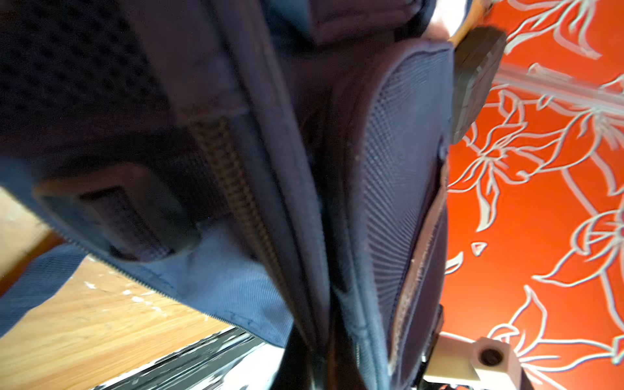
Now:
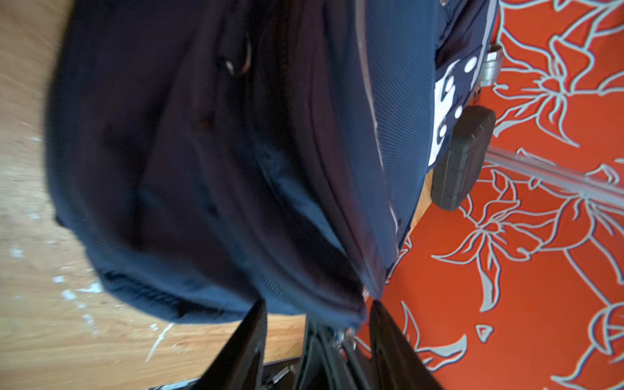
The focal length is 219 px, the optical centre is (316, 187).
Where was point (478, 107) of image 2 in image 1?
[488, 28]
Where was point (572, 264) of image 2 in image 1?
[568, 182]
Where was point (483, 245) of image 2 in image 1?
[484, 172]
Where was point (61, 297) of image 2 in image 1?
[133, 302]
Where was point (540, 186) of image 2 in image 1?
[549, 105]
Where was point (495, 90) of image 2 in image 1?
[510, 1]
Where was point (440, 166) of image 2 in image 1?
hidden
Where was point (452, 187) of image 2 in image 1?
[455, 123]
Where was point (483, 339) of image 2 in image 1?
[477, 253]
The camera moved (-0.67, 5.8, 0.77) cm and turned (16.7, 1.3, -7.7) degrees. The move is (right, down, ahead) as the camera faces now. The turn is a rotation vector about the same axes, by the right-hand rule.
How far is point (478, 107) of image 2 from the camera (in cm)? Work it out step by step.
In image 1: (488, 28)
Lens distortion: small, but non-square pixels can throw off triangulation
Depth by eye ≈ 49.0 cm
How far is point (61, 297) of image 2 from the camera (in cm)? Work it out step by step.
In image 1: (133, 302)
Lens distortion: small, but non-square pixels can throw off triangulation
Depth by eye ≈ 16.6 cm
